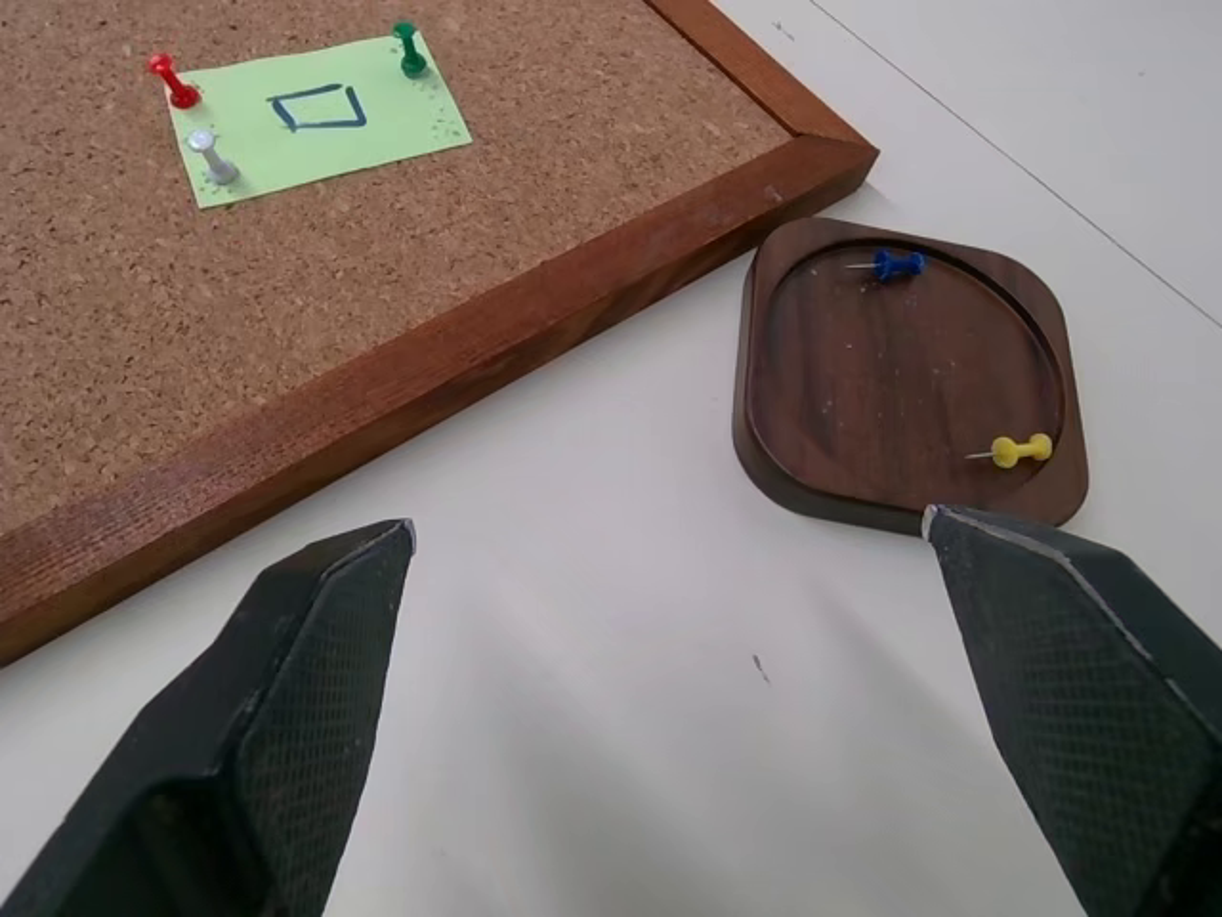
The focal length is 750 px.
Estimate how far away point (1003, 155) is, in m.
0.26
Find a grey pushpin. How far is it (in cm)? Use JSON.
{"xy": [214, 159], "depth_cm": 19.1}
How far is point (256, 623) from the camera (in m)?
0.07
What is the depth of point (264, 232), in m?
0.19
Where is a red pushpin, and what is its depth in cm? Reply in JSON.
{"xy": [170, 83], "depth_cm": 20.1}
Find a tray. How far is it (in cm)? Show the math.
Pixel: (905, 371)
Edge pixels: (737, 353), (1079, 415)
Span in pixels = √((1079 − 737)² + (415 − 353)²) = 348 px
Real span ≈ 9.2 cm
Depth = focal length × real span ÷ span in pixels = 750 × 9.2 ÷ 348 = 19.8 cm
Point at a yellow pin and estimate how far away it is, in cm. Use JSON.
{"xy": [1018, 451], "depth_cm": 18.2}
